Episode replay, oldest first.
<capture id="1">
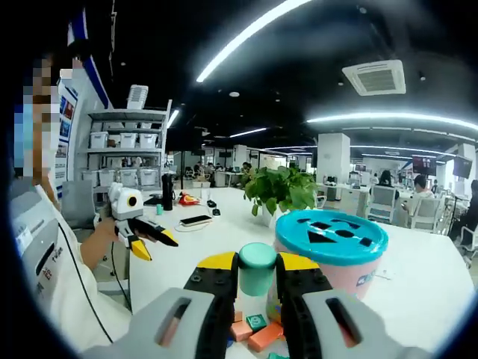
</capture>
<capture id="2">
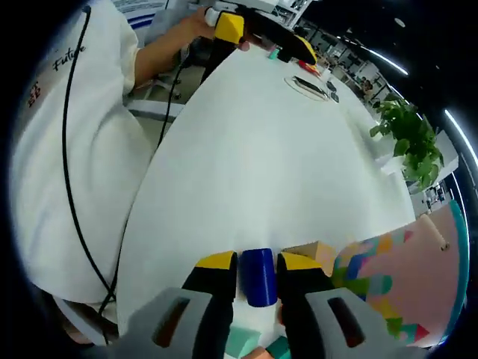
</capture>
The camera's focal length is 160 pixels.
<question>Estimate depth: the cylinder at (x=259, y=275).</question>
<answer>12.7 cm</answer>
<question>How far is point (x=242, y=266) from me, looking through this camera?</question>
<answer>14.8 cm</answer>
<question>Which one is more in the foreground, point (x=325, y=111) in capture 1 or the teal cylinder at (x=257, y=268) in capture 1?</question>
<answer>the teal cylinder at (x=257, y=268) in capture 1</answer>
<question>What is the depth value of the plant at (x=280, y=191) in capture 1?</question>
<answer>67.0 cm</answer>
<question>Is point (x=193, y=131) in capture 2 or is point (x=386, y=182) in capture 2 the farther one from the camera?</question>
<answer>point (x=386, y=182) in capture 2</answer>
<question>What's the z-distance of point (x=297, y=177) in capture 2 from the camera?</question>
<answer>24.4 cm</answer>
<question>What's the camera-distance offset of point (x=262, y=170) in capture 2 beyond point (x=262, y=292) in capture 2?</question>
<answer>10.3 cm</answer>
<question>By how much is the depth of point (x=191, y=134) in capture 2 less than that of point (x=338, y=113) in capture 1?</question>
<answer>318.7 cm</answer>
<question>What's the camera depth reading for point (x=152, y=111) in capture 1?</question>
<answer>177.8 cm</answer>
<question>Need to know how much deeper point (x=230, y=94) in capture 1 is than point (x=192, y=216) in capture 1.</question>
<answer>238.9 cm</answer>
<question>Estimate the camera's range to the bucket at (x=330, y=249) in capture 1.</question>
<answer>16.3 cm</answer>
